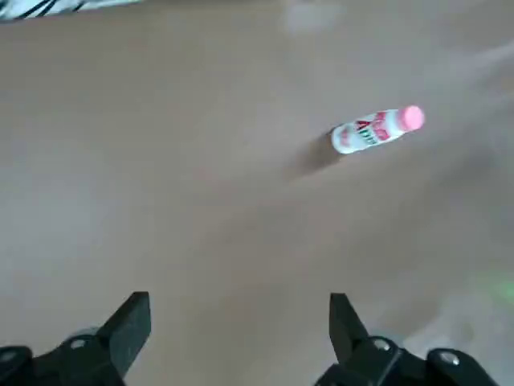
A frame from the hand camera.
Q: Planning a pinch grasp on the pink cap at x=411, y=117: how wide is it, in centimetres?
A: Roughly 4.5 centimetres.
